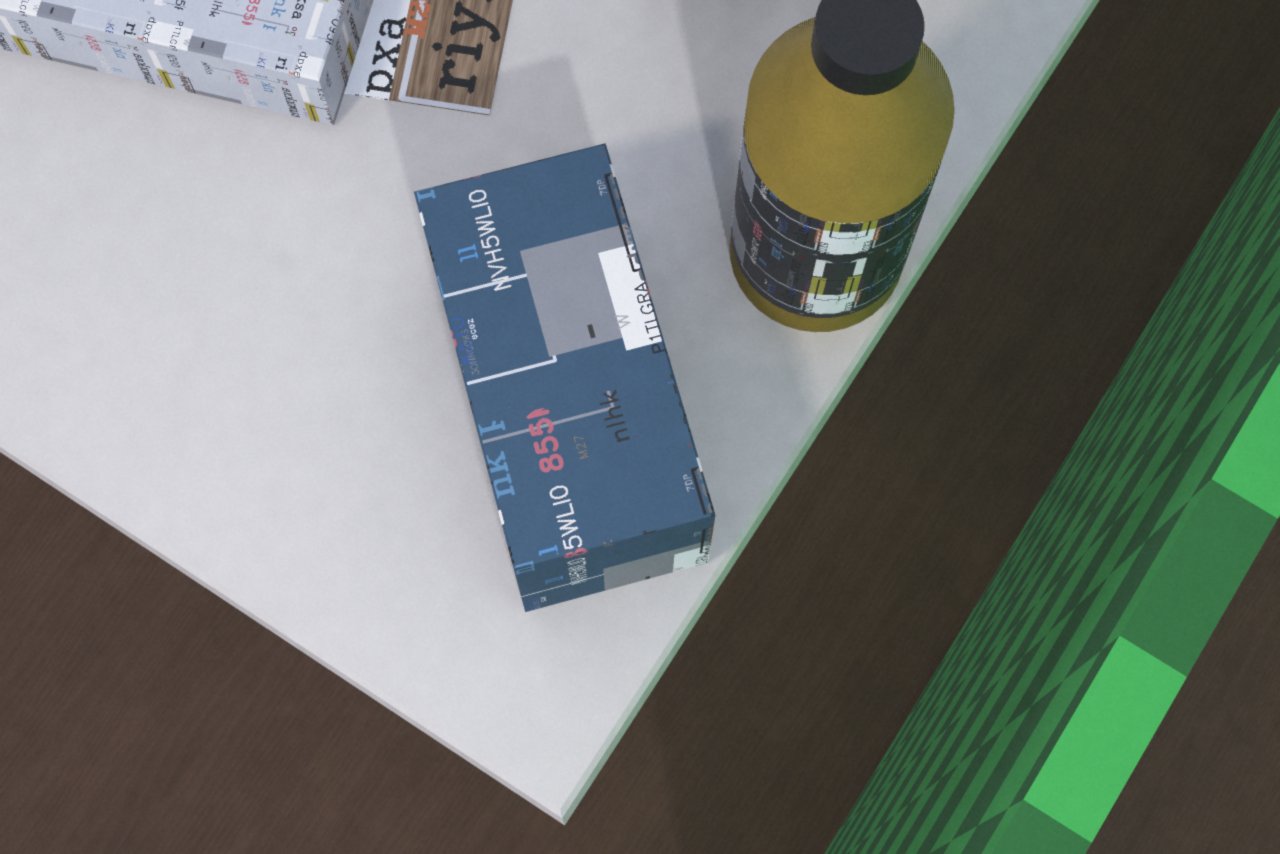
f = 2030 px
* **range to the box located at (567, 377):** 630 millimeters
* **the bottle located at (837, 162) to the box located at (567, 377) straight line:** 110 millimeters
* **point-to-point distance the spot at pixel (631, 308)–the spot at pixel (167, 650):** 1030 millimeters
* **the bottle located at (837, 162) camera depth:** 585 millimeters
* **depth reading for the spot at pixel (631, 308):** 637 millimeters
